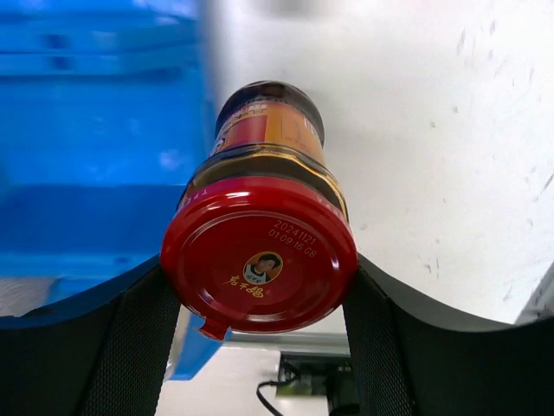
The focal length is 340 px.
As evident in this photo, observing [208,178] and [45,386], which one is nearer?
[45,386]

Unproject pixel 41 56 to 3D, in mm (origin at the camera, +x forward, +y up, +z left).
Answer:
(183, 85, 128)

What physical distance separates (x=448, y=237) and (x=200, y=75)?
311 millimetres

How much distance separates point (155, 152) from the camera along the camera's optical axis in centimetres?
32.8

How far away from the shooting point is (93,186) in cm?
34.8

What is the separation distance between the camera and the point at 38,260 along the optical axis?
0.853ft

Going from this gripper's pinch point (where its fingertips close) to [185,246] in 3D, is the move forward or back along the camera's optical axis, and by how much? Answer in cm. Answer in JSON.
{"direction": "back", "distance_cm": 4.3}

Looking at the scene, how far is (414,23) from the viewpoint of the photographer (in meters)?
0.269

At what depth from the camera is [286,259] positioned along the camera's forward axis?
0.359 feet

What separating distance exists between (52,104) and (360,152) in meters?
0.289

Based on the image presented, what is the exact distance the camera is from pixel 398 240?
1.261ft

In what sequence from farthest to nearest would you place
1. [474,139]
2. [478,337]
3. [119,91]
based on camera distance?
[474,139] → [119,91] → [478,337]

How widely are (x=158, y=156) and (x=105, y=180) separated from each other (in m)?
0.066

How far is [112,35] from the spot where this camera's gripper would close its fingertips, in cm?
14.1

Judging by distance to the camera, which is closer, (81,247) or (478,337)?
(478,337)

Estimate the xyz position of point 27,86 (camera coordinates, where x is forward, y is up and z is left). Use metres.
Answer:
(0.296, 0.112, 0.221)

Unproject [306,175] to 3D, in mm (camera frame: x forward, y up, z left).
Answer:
(114, 13, -10)

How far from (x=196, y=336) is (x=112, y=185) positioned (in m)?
0.185

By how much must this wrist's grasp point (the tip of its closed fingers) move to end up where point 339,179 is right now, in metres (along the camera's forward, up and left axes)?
(0.195, 0.050, -0.070)

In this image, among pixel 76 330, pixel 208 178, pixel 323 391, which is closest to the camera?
pixel 76 330

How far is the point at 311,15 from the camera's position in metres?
0.267

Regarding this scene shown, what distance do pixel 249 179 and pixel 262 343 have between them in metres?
0.431

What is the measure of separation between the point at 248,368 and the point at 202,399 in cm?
12.1

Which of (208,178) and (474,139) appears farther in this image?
(474,139)

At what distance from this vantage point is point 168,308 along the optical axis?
12.0 centimetres

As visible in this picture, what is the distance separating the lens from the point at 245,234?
0.104 metres

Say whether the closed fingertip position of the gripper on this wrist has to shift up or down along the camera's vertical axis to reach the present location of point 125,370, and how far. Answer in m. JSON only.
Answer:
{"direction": "down", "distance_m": 0.025}
